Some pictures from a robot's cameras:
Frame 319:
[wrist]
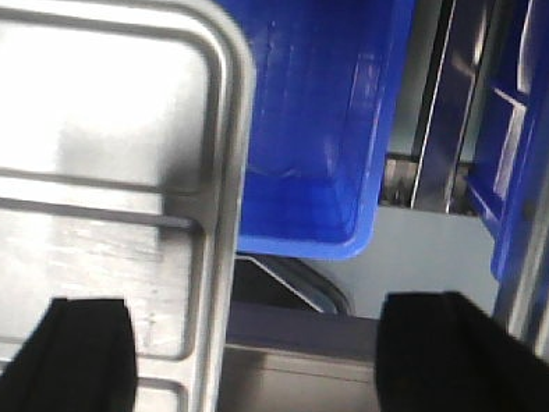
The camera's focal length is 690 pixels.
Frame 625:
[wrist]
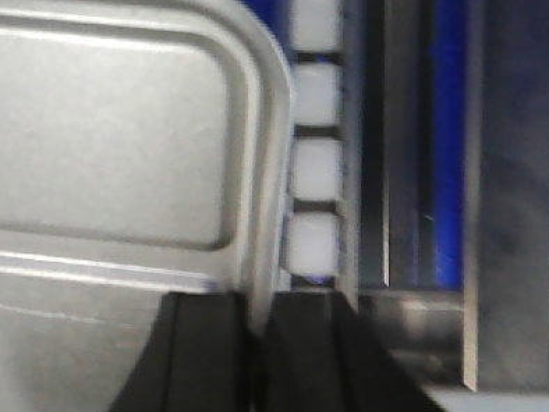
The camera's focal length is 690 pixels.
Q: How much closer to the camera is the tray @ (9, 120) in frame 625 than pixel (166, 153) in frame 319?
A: 0.9 in
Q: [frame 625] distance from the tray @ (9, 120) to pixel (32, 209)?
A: around 0.7 in
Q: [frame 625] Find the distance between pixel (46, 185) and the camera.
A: around 5.0 in
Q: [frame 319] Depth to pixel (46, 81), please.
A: around 5.6 in
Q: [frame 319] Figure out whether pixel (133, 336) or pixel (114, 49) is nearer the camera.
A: pixel (133, 336)
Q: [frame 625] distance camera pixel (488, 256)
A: around 11.5 in
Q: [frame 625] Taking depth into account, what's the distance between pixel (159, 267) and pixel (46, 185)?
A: around 1.0 in
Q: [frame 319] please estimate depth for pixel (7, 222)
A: around 6.1 in
